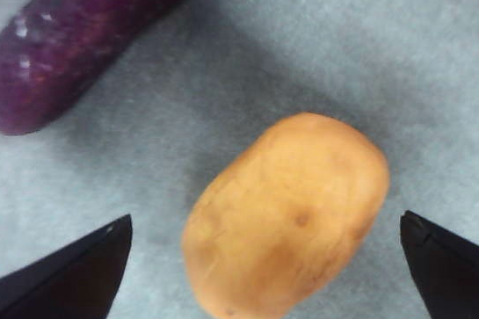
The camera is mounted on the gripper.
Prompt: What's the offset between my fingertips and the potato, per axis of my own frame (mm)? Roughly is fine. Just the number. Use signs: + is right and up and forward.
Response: (7, 3, 0)

